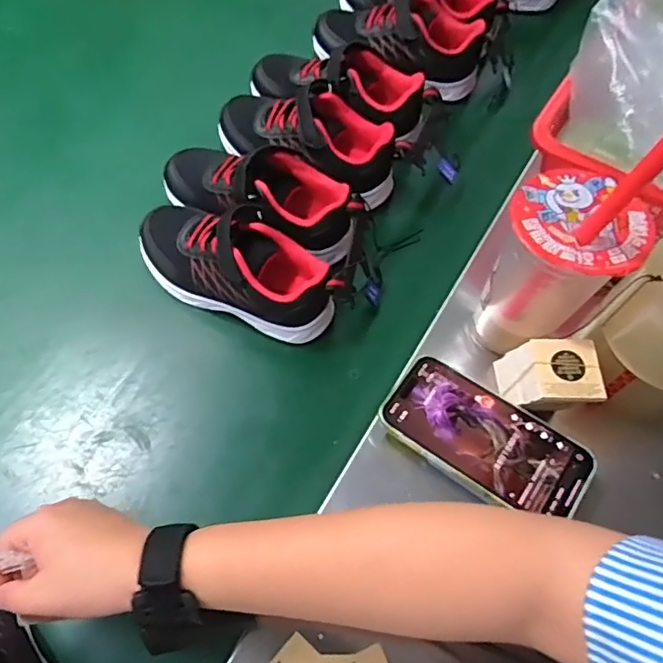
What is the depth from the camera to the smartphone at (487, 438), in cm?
40.2
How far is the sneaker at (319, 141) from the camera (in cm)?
55.0
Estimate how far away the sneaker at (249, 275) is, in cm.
48.8
